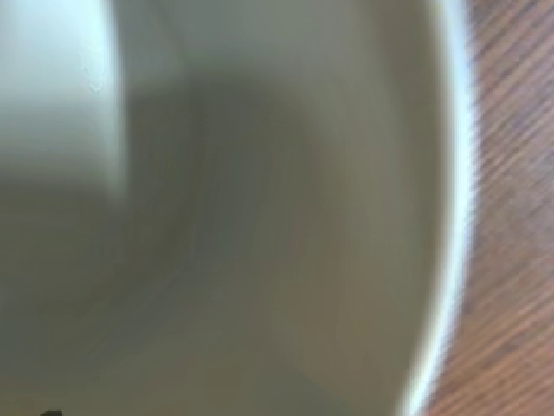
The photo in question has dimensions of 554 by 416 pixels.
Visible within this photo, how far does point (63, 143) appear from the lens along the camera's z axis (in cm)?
12.7

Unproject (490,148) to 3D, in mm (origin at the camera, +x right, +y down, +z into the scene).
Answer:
(41, -12, 121)

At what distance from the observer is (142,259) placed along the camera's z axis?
13.4 centimetres

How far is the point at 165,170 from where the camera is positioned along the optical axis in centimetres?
12.7

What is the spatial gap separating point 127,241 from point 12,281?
0.116 feet

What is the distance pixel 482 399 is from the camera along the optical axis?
0.141 meters

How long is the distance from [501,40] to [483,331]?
0.063 m

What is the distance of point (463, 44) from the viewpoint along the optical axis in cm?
11.4

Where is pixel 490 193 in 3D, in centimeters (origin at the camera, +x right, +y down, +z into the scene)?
(4.3, -0.3, 12.4)

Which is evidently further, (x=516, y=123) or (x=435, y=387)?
(x=435, y=387)

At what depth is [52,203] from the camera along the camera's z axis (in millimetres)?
132

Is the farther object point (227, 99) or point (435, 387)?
point (435, 387)

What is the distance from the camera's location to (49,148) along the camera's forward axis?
0.127 m

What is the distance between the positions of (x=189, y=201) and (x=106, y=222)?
22 mm

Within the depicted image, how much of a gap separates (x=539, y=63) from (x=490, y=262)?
0.135 ft

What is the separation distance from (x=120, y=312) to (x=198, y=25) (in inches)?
2.79

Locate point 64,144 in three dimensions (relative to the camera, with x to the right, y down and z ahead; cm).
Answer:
(-5.0, -1.5, 12.7)

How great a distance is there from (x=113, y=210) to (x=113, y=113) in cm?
2.3

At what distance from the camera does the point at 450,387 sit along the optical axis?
14.0 centimetres

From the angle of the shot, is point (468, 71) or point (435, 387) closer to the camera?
point (468, 71)

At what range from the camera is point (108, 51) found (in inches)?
4.68
